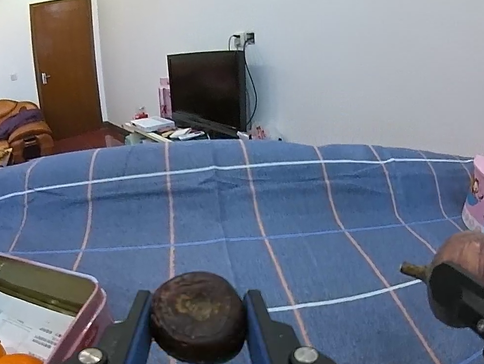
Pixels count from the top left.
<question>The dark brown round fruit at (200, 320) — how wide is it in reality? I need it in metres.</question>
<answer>0.034m</answer>
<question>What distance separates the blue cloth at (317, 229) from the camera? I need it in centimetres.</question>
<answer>29.2cm</answer>
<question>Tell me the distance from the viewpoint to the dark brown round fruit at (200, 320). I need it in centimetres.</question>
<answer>10.0cm</answer>
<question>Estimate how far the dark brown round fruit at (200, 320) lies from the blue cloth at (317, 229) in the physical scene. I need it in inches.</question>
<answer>9.0in</answer>
